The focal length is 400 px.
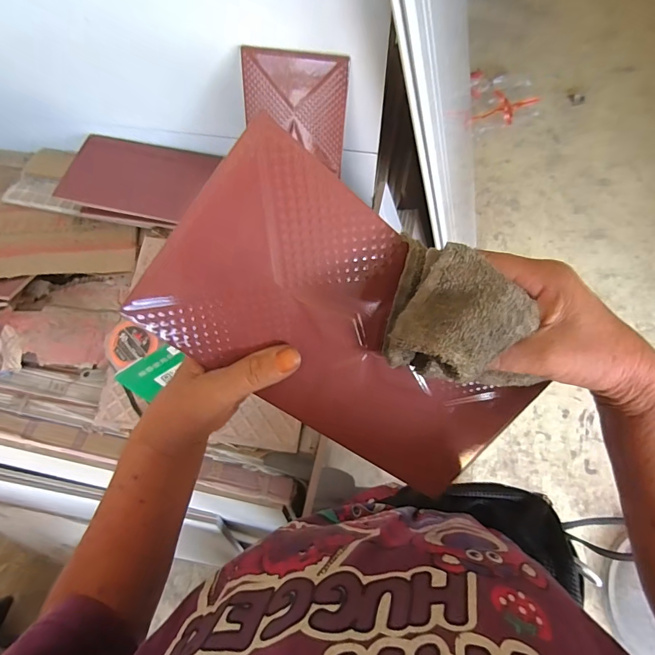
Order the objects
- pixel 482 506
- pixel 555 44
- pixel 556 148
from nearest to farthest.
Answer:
pixel 482 506 < pixel 556 148 < pixel 555 44

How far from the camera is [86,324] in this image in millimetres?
629

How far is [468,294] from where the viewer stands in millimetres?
211

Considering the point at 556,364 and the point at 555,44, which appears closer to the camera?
the point at 556,364

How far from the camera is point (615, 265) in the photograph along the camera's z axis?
1620 millimetres

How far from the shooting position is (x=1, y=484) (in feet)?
3.029

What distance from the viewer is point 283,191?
21.3 cm

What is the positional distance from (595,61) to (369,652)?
9.520 feet

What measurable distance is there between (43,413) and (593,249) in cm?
194.7

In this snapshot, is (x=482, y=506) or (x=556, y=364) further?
(x=482, y=506)

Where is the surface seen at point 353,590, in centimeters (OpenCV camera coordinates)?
(1.5, 15.1, 22.8)

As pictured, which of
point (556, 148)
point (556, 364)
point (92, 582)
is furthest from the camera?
point (556, 148)

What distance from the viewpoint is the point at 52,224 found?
66.6 cm

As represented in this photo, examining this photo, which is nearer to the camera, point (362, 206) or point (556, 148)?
point (362, 206)

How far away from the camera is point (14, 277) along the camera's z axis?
0.593m

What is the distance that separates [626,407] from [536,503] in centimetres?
22.0

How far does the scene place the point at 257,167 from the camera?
21.0 cm

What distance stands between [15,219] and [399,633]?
2.620 ft

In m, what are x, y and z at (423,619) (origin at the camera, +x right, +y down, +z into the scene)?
(0.050, 0.150, 0.205)

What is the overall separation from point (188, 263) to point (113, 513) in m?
0.189

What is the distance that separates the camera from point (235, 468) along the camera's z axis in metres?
0.577

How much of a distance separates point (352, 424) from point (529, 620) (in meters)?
0.144

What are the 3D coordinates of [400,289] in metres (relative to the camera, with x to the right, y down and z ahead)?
(0.045, -0.024, 0.246)
